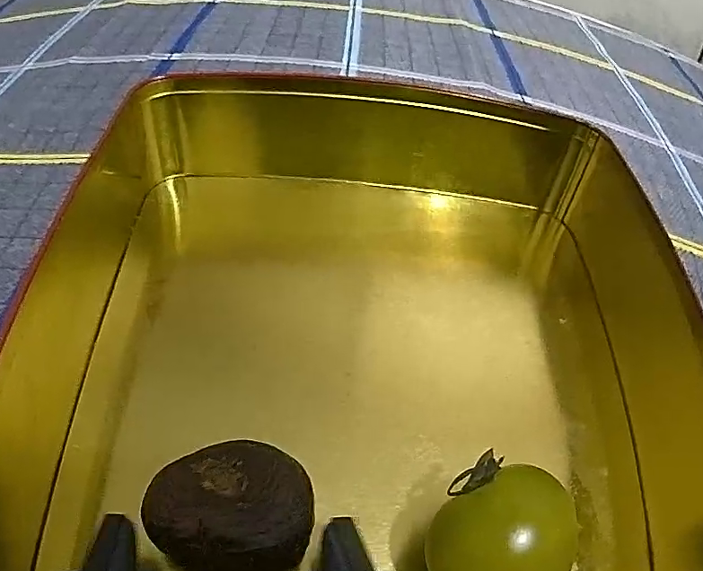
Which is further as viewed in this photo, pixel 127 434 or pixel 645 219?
pixel 645 219

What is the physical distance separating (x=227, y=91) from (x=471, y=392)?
13.1 centimetres

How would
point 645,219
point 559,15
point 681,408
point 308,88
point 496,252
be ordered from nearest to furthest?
point 681,408 < point 645,219 < point 308,88 < point 496,252 < point 559,15

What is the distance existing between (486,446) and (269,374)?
68 millimetres

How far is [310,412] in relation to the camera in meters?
0.153

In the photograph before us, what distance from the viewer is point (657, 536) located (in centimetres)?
13.4

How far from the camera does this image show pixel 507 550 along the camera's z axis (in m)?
0.104

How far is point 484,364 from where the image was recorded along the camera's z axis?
0.569 ft

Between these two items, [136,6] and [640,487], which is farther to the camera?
[136,6]

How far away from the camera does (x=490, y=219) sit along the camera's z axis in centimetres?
22.0

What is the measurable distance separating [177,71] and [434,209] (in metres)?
0.170

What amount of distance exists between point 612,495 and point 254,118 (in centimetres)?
17.5

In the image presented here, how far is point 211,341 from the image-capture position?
16.4 cm

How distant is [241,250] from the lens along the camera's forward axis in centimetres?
19.1

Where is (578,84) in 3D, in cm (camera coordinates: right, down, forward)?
(16.0, -14.0, 34.0)

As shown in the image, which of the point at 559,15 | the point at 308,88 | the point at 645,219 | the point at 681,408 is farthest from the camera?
the point at 559,15

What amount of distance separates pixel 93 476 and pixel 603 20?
3.075ft

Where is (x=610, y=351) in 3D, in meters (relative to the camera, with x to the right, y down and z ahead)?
(0.095, 0.019, 0.183)

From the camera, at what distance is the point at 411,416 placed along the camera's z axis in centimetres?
15.7

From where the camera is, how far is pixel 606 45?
1.383ft

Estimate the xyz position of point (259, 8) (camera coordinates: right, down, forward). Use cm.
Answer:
(-5.5, -20.3, 36.2)

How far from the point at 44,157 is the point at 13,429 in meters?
0.169

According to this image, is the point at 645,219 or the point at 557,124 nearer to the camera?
the point at 645,219
